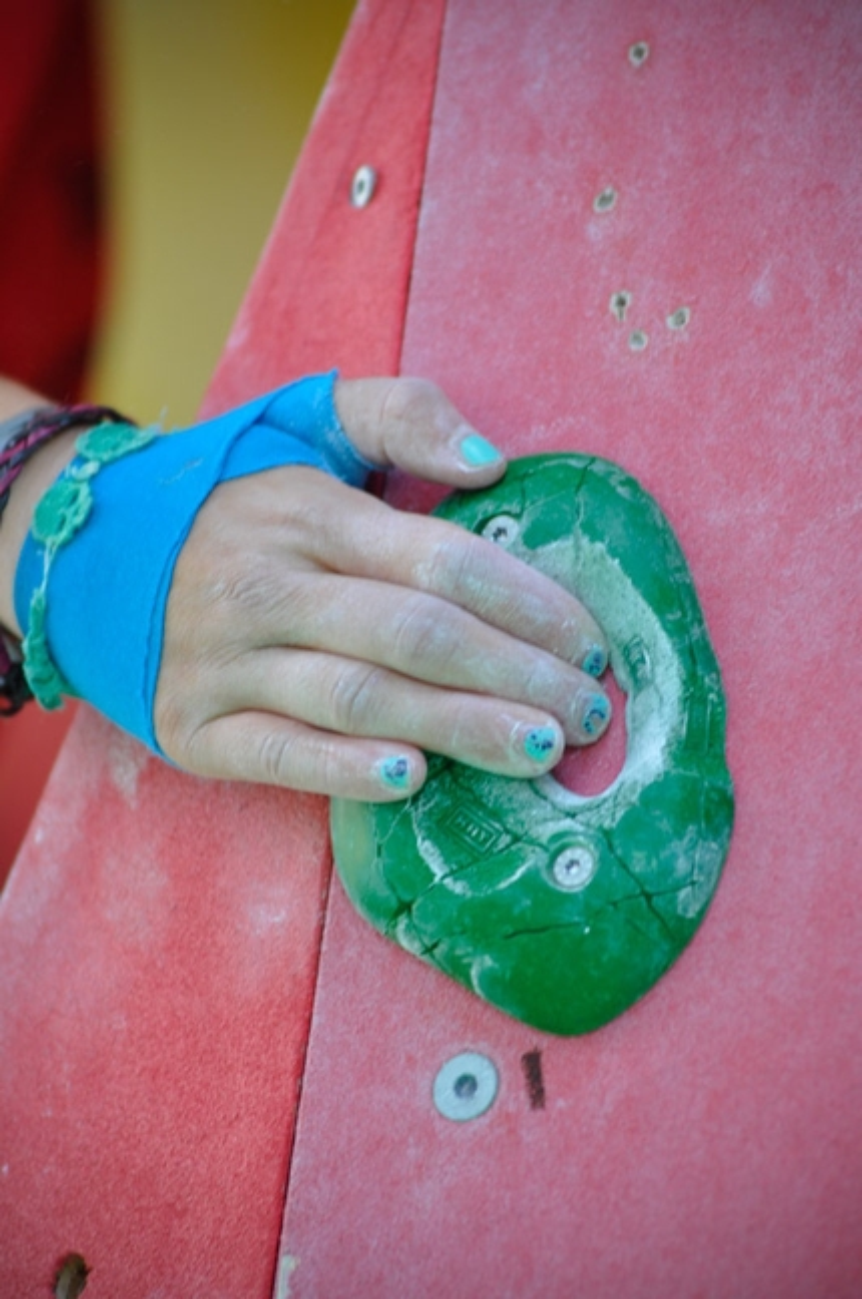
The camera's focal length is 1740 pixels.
Range to the green climbing hold at [544, 840]?
The green climbing hold at [544, 840] lies at roughly 17.5 inches from the camera.

Tell me how far it is between point [377, 1009] and the green climbing hold at [544, 840].
The green climbing hold at [544, 840] lies at a distance from point [377, 1009] of about 2.6 inches.

Point [526, 648] to point [526, 999], how far?
The distance from point [526, 648] to point [526, 999] is 3.5 inches.

Please verify whether the lens is less than 8 inches from point [526, 999]. (yes/no)
no

Depth estimate for point [377, 1009], please.
The z-distance from the camera to point [377, 1009] is 18.2 inches.

Please tell me the depth of point [668, 660] as seen from the camera.
Measured from the camera, point [668, 660] is 17.7 inches away.

Estimate the distance from the camera to point [526, 648].
The camera depth at point [526, 648] is 17.9 inches.

